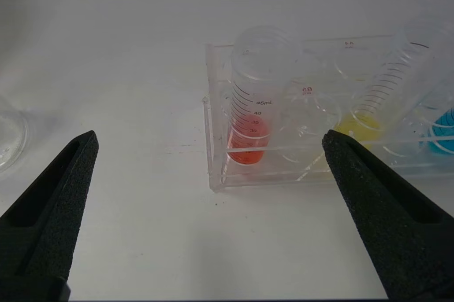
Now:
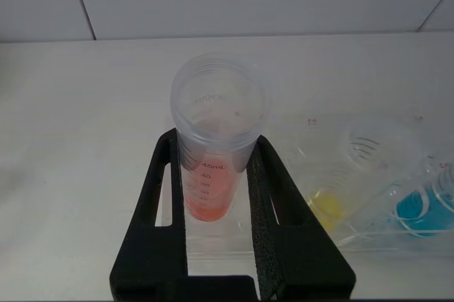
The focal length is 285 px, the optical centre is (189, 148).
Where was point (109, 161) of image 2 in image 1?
[142, 103]
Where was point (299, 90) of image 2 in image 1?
[326, 29]
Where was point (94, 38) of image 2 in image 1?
out of view
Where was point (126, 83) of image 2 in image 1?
[151, 29]
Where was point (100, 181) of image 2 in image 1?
[135, 121]
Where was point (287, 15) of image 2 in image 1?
out of view
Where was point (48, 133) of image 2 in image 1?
[79, 79]
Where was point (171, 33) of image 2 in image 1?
out of view
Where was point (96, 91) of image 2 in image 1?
[122, 37]
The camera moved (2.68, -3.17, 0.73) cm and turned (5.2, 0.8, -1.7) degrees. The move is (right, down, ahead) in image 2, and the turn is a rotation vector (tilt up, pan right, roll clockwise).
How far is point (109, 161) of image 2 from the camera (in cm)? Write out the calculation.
Match in image 1: (142, 103)
Lens distortion: small
With the camera's turn undone = (142, 103) rotated by (-5.2, -0.8, 1.7) degrees = (139, 128)
Disparity in y = 128 - 161 = -33 px
Pixels from centre = 128 - 148 = -20 px
Depth = (focal length * move down - pixels from centre * move ahead) / disparity = (285 * (-3.17) - (-20) * 0.73) / (-33) = (-903.45 - (-14.6)) / (-33) = -888.85 / (-33) = 26.9 cm
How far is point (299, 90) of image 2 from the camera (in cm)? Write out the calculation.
Match in image 1: (326, 29)
Lens distortion: small
With the camera's turn undone = (326, 29) rotated by (-5.2, -0.8, 1.7) degrees = (320, 63)
Disparity in y = 63 - 90 = -27 px
Pixels from centre = 63 - 148 = -85 px
Depth = (focal length * move down - pixels from centre * move ahead) / disparity = (285 * (-3.17) - (-85) * 0.73) / (-27) = (-903.45 - (-62.05)) / (-27) = -841.4 / (-27) = 31.2 cm
